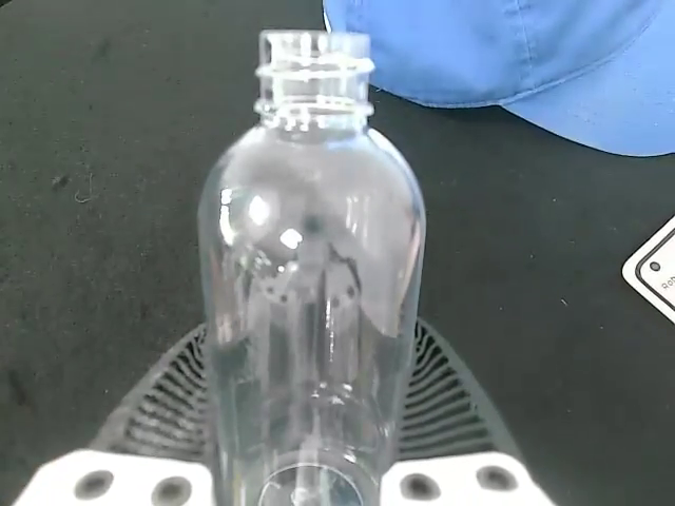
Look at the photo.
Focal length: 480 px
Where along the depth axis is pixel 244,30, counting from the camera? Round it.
That's 0.32 meters.
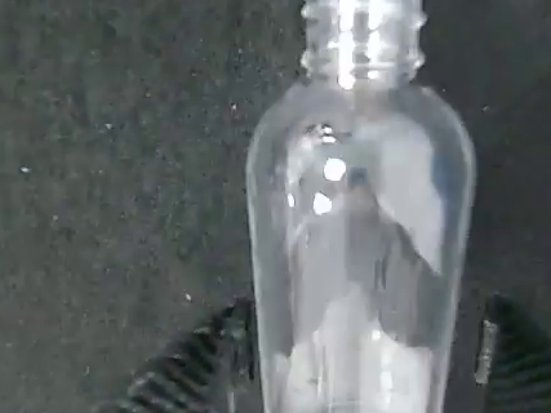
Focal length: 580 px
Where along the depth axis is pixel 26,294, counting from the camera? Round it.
That's 0.15 meters.
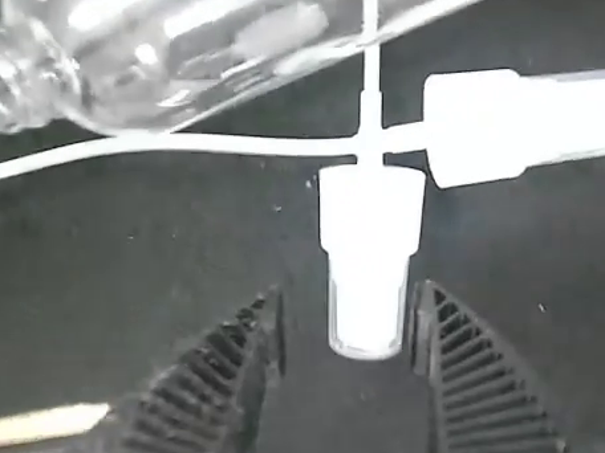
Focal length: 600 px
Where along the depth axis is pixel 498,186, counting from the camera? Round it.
That's 0.14 meters.
